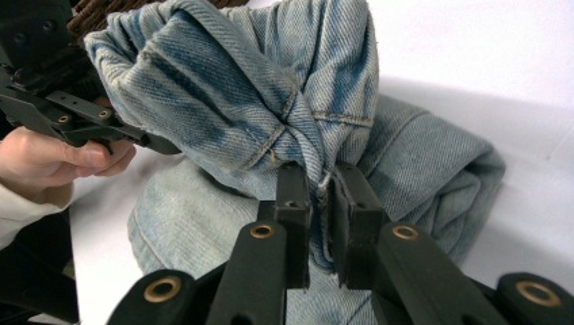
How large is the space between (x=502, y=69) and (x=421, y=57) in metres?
0.049

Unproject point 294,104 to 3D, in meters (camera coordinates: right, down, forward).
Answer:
(0.003, -0.019, 0.098)

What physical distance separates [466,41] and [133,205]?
1.004ft

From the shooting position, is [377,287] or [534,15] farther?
[534,15]

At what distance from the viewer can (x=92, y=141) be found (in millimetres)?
203

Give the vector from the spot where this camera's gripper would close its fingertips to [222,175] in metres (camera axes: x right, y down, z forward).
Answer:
(-0.039, -0.003, 0.025)

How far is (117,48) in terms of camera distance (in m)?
0.111

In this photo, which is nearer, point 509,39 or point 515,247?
point 515,247

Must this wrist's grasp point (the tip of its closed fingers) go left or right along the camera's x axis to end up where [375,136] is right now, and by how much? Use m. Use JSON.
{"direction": "right", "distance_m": 0.025}

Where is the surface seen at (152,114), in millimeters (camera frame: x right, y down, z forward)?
(-45, -17, 99)

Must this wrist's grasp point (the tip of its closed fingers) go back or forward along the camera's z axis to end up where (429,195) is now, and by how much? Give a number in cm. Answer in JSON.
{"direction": "back", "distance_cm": 2.0}

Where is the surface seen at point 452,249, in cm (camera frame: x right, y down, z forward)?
(6.2, 3.2, 10.9)

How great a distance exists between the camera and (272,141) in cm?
9.9

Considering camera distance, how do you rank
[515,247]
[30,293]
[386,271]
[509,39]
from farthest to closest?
[30,293], [509,39], [515,247], [386,271]

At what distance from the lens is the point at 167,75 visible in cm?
9.0

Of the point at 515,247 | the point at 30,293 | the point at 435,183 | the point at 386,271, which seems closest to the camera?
the point at 386,271

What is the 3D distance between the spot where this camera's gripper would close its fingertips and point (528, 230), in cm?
8.8

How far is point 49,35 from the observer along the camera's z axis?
19.4 cm

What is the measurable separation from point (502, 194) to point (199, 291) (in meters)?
0.130

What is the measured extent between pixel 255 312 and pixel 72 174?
0.282 metres

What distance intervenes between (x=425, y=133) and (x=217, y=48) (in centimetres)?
7.4

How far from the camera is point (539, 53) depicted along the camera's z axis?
150 mm

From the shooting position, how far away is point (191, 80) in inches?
3.62

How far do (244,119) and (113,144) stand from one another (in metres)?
0.182

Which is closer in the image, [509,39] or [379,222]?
[379,222]

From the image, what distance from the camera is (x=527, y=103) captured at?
5.52 inches

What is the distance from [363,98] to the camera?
100 mm
